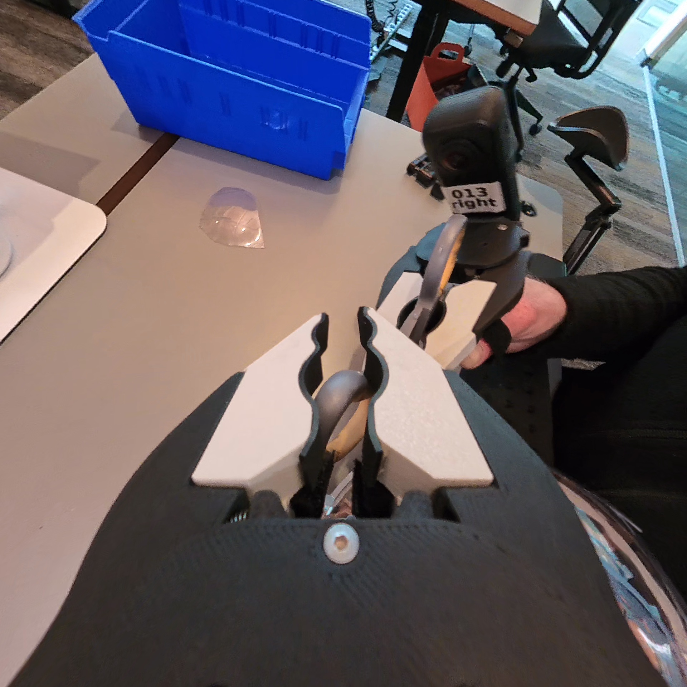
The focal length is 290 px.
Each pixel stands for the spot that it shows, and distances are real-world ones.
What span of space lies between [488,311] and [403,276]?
72mm

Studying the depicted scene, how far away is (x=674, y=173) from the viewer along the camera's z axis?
2.157 meters

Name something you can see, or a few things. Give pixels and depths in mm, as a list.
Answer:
- blue bin (230, 74): 303 mm
- white tray (44, 238): 304 mm

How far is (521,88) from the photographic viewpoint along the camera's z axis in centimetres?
215.7

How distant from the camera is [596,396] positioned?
0.311 metres

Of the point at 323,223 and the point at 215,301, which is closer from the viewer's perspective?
the point at 215,301

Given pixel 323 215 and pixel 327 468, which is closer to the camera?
pixel 327 468

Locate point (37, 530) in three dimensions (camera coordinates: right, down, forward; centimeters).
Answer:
(-23.7, 14.5, 22.3)

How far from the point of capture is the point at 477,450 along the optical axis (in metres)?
0.069

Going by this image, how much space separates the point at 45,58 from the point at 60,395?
2205 millimetres

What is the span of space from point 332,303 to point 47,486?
0.302 m

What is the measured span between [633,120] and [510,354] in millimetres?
3477

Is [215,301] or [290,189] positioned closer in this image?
[215,301]

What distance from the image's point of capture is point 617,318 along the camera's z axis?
11.23 inches

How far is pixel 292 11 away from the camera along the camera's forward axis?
1.312 feet

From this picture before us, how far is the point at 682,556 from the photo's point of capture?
0.206 meters

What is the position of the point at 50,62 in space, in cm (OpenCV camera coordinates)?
(-143.3, -137.5, 140.8)

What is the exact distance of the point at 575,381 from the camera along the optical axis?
1.146 feet
